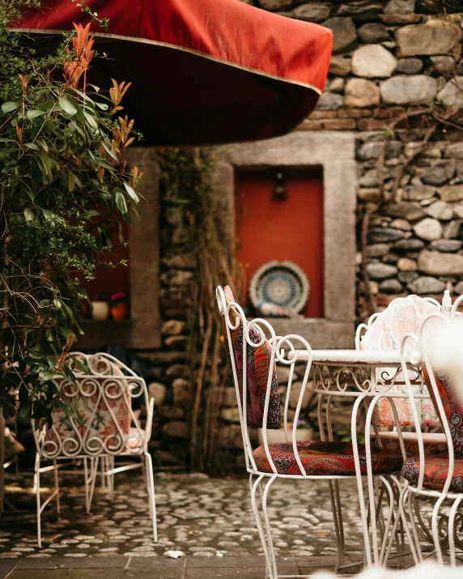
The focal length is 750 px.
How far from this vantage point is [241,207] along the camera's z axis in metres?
5.55

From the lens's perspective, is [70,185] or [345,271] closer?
[70,185]

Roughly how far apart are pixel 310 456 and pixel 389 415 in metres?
1.17

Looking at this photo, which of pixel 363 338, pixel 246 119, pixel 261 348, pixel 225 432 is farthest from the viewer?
pixel 225 432

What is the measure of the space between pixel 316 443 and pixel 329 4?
383cm

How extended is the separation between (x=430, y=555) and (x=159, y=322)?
2.97 meters

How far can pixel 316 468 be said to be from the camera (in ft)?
7.78

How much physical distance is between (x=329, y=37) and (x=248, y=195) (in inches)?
86.1

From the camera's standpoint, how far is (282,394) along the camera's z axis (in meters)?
5.21

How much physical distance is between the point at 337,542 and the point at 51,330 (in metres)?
1.34

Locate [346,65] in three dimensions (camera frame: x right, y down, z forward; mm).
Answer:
(827, -1614, 5391)

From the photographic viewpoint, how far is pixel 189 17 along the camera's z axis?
115 inches

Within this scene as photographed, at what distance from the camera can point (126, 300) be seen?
5488mm

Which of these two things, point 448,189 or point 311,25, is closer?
point 311,25

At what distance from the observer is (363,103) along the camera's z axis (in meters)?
5.37

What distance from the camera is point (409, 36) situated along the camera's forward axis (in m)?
5.38

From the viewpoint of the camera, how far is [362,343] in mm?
3422

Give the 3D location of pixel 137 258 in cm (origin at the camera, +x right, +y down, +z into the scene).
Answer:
(-67, -22, 532)

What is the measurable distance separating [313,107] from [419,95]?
1.79 metres

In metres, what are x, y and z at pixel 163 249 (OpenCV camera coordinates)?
(-0.49, -0.29, 5.37)

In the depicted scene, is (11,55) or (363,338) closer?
(11,55)

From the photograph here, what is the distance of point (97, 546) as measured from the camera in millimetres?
3291

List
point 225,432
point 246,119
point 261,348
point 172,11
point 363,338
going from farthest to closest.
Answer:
point 225,432
point 246,119
point 363,338
point 172,11
point 261,348
